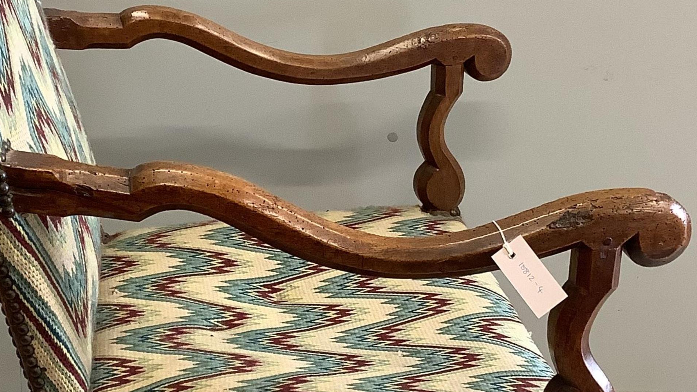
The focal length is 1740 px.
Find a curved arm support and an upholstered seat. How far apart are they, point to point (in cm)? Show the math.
Curved arm support: pixel (341, 242), depth ≈ 162.6 cm
Upholstered seat: pixel (314, 389), depth ≈ 173.6 cm
Offset across the image ≈ 15.4 cm
Depth offset = 173.6 - 162.6 = 11.0 cm
Straight-line distance = sqrt(offset across the image^2 + depth offset^2) = sqrt(15.4^2 + 11.0^2) = 18.9 cm
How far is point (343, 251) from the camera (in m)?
1.62
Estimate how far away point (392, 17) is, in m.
2.40
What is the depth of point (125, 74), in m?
2.42
